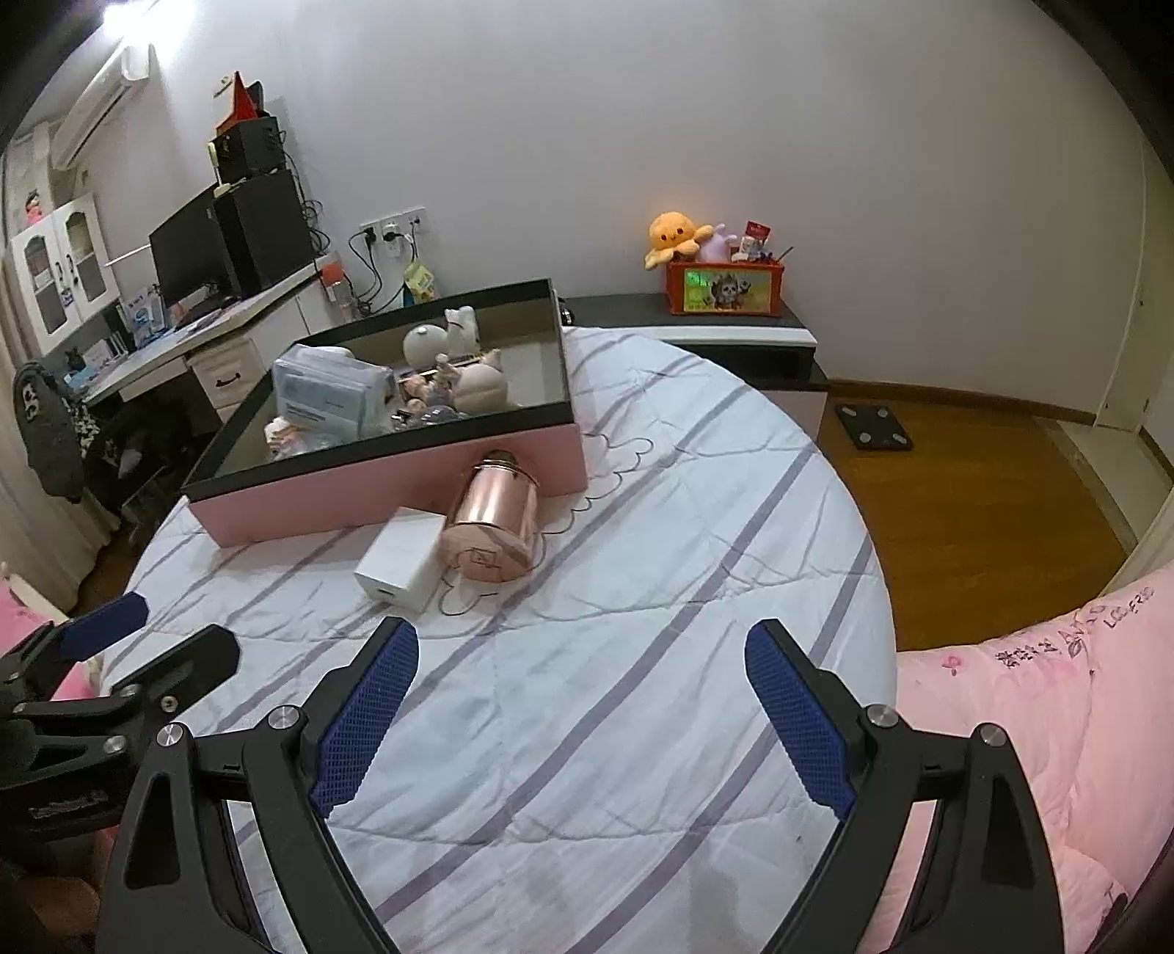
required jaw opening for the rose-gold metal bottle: 0.041 m
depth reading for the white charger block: 0.214 m
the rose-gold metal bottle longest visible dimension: 0.066 m
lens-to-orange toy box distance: 1.104 m
